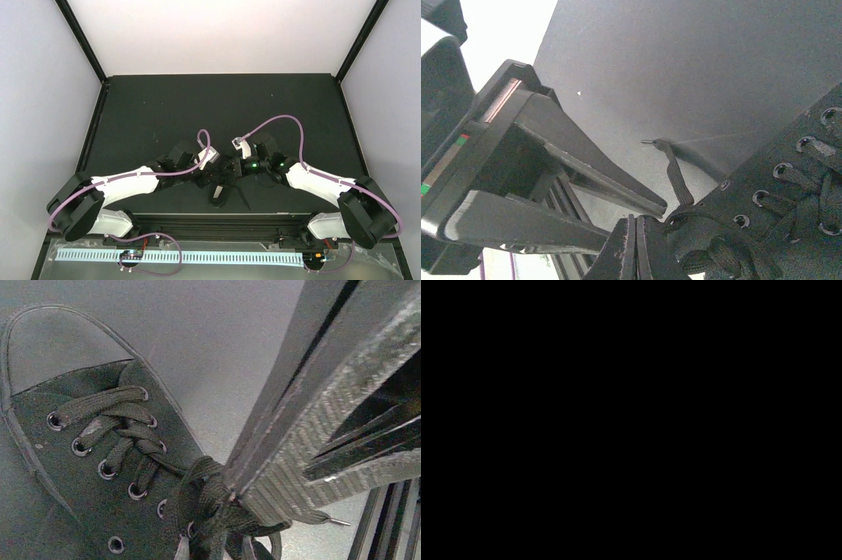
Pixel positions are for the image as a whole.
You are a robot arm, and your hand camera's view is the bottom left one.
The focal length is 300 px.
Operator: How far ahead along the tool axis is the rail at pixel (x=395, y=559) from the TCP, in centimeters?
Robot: 11.4 centimeters
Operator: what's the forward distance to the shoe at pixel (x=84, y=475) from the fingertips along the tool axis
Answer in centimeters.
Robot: 4.5 centimeters
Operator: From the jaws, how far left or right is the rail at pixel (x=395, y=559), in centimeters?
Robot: 14.8 centimeters right
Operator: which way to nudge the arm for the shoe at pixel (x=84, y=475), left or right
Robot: left
